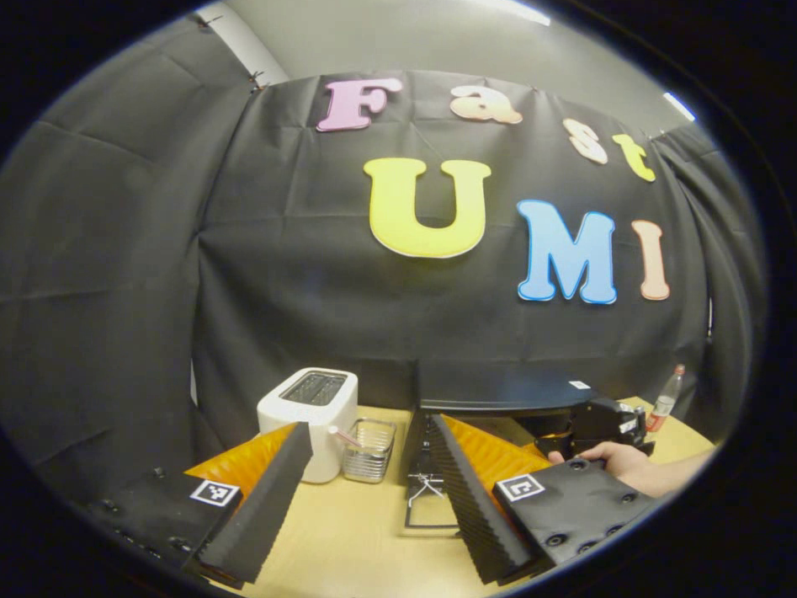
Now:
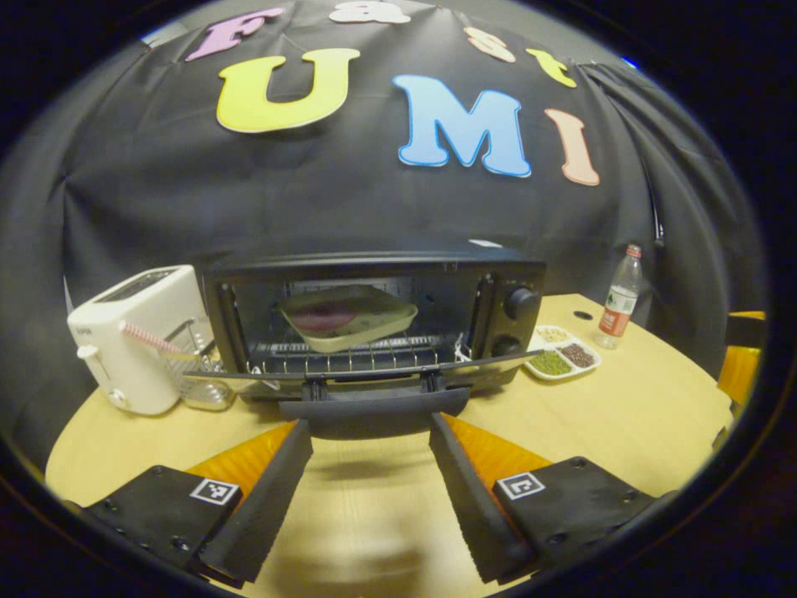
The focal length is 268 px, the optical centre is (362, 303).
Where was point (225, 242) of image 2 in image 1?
[372, 348]
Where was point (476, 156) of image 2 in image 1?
[576, 288]
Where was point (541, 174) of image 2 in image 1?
[623, 297]
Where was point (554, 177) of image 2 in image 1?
[633, 298]
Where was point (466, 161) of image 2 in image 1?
[568, 294]
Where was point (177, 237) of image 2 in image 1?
[324, 335]
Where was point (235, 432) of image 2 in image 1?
[385, 500]
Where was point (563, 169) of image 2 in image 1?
[641, 288]
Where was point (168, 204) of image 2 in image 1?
[321, 304]
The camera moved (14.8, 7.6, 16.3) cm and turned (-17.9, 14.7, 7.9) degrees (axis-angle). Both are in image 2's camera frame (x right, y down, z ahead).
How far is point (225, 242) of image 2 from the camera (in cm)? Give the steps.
Same point in image 1: (372, 348)
Lens distortion: too large to triangulate
Depth: about 51.5 cm
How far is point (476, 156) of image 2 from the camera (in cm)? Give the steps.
Same point in image 1: (576, 288)
Lens distortion: too large to triangulate
Depth: about 51.2 cm
